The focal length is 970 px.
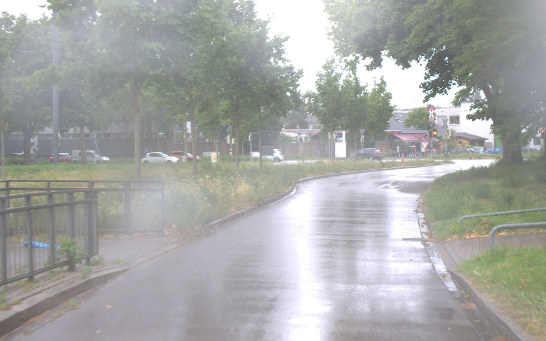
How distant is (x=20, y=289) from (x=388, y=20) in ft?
95.6

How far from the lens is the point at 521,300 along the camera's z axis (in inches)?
360

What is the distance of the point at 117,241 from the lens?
51.2 feet

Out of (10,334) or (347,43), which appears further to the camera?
(347,43)

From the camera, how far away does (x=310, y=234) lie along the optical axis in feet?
57.8

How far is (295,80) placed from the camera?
1571 inches

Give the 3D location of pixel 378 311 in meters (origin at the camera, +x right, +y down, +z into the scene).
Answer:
(1.05, 1.40, 9.48)

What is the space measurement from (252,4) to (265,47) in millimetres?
2125

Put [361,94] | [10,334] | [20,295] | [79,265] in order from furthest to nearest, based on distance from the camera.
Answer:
[361,94] → [79,265] → [20,295] → [10,334]

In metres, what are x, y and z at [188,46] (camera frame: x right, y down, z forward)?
(-1.74, -2.52, 20.55)

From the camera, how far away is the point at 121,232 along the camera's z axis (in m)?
16.5

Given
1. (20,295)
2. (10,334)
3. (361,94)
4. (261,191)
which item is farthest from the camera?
(361,94)

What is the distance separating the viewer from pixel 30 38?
76.1 metres

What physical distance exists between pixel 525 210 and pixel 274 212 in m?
6.21

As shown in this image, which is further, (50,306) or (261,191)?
(261,191)

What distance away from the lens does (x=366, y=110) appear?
65.7 m

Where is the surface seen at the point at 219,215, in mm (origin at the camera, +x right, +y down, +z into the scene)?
(-941, 870, 17629)

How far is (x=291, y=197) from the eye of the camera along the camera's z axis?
29.8 meters

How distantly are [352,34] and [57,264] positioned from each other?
1387 inches

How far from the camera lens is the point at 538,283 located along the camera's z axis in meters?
9.90

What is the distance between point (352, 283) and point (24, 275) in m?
3.74

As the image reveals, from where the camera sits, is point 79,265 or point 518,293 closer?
point 518,293

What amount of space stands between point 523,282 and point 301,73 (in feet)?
100
